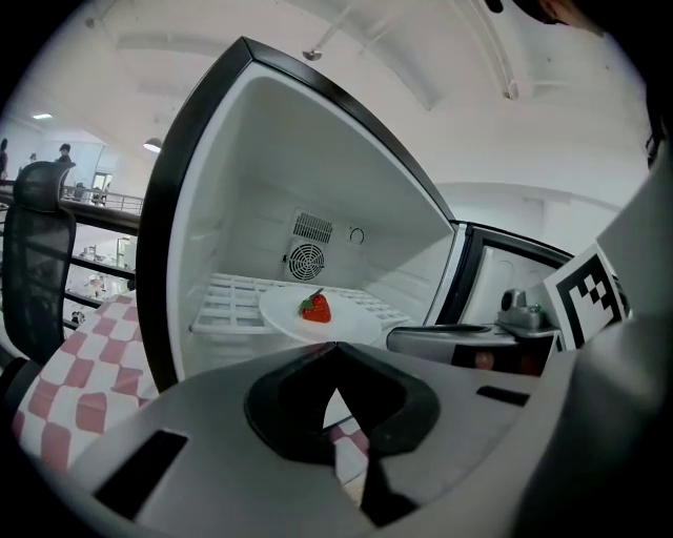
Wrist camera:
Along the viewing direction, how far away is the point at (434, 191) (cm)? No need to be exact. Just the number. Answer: 19
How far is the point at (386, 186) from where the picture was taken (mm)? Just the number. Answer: 181
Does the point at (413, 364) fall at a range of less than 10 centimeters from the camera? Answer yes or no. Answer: Yes
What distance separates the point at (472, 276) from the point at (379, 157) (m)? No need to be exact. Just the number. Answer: 0.25
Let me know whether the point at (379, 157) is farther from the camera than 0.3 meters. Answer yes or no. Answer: No
